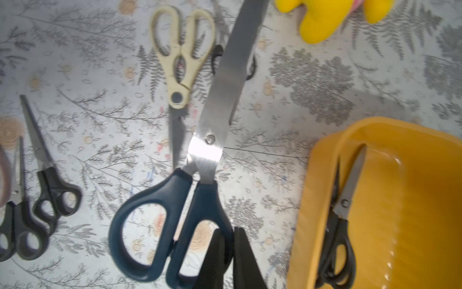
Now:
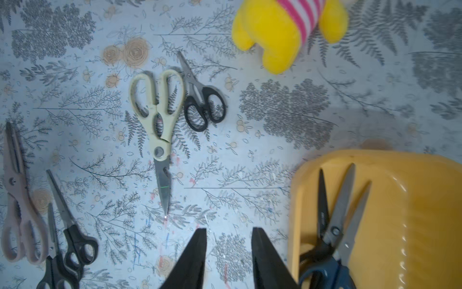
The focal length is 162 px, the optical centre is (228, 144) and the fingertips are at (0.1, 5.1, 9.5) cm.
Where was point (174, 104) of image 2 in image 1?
[200, 51]
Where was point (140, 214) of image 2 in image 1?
[142, 165]
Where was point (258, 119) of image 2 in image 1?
[285, 86]
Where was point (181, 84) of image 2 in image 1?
[212, 30]
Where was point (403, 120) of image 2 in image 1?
[410, 113]
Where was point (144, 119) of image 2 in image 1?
[164, 58]
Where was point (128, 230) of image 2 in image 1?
[124, 182]
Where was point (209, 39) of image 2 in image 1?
out of view
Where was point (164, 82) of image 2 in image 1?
[194, 22]
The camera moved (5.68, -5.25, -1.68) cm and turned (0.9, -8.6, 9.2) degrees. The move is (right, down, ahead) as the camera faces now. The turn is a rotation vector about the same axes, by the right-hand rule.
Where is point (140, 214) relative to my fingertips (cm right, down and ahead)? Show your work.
Same point in image 1: (142, 165)
Lens distortion: small, but non-square pixels can throw off triangulation
Depth ≈ 23.9 cm
Right of the camera ≈ -13.0 cm
Down from the camera ≈ 9.6 cm
From the fingertips = (right, down, depth) − fingertips = (-13.0, 9.6, 23.9) − (0.1, 5.1, 9.5) = (-13.1, 4.5, 14.4) cm
Between the fingers? no
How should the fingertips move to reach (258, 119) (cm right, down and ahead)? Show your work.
Same point in image 1: (285, 86)
Lens distortion: small
With the camera's turn undone = (285, 86) rotated by (-0.9, 8.6, -9.2) degrees = (303, 74)
Parallax in x = 303 − 258 = 45 px
Pixels from centre = 303 − 228 = 75 px
Depth = (focal length × move right − pixels from centre × move ahead) / parallax = (162 × 5.68 − 75 × (-1.68)) / 45 = (920.16 − (-126)) / 45 = 1046.16 / 45 = 23.2 cm
Right of the camera ≈ 4.2 cm
Down from the camera ≈ -3.3 cm
From the fingertips = (right, down, depth) − fingertips = (4.2, -3.3, 23.2) − (0.1, 5.1, 9.5) = (4.1, -8.4, 13.7) cm
Between the fingers? no
